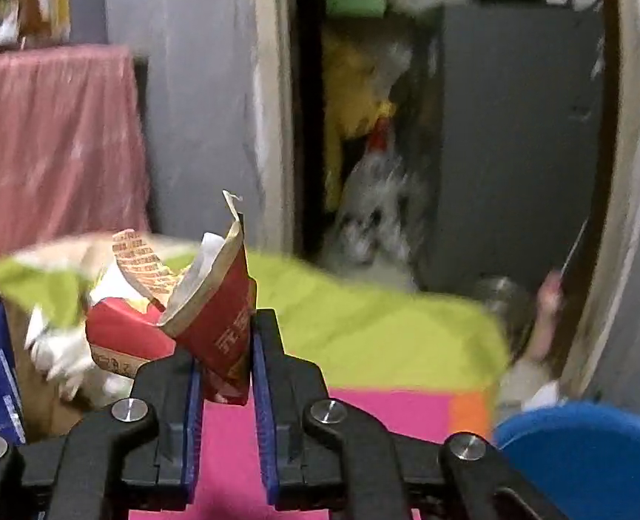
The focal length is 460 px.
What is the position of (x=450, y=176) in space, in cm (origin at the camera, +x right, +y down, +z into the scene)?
(34.0, -20.3, 112.4)

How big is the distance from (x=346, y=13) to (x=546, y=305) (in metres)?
1.346

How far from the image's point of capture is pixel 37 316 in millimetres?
321

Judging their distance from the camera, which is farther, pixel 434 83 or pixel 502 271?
pixel 502 271

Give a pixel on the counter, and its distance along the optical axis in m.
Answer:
(374, 326), 0.349 m

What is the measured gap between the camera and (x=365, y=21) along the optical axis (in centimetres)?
170.2

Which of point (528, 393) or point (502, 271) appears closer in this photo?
point (528, 393)

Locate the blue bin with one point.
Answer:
(610, 481)

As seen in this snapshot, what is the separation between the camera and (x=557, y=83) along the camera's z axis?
1.001 meters

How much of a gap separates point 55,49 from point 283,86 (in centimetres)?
39.9

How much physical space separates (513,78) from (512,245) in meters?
0.436

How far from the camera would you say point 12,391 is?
173 mm

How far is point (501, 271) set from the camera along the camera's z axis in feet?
3.986

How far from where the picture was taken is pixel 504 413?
941mm

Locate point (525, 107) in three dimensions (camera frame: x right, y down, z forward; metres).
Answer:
(0.542, -0.360, 1.033)

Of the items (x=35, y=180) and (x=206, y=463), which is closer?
(x=206, y=463)

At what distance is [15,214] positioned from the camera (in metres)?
0.451

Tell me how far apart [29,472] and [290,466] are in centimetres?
4.3

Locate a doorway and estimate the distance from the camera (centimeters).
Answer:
[433, 45], 107.2 centimeters

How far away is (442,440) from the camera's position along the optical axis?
0.829 ft

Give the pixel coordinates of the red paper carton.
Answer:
(211,311)
